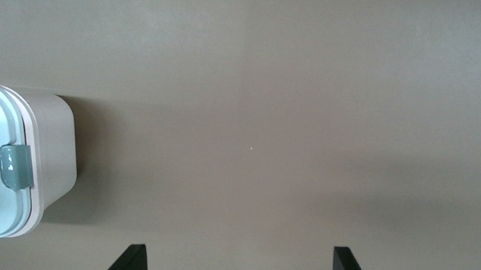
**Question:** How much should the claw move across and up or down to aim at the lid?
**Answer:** left 32.5 cm, then up 0.9 cm

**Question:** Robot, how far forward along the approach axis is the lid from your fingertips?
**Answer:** 26.8 cm

